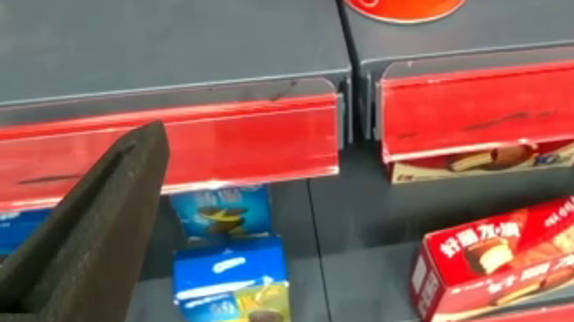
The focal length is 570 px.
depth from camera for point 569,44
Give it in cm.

The depth is 24.9 centimetres.

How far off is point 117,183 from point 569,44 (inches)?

Looks like 8.8 inches.

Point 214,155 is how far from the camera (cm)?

It's 25.4 centimetres away.

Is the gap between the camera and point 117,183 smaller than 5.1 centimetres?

no

